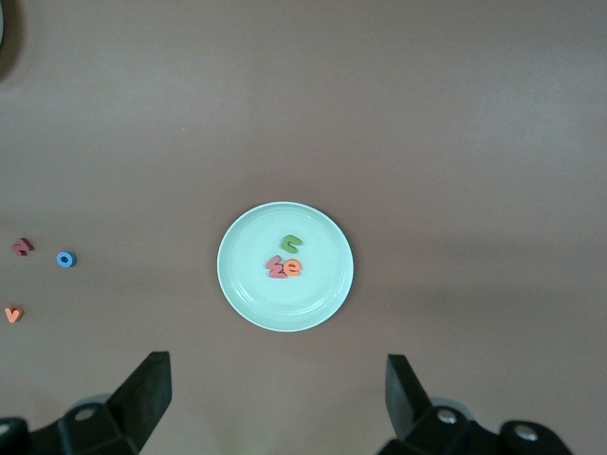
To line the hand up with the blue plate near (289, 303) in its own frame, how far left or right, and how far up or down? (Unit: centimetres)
Move the gripper 1.0 centimetres left and 10.2 centimetres down.
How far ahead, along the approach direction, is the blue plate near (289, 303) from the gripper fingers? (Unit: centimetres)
Something like 39.3 centimetres.
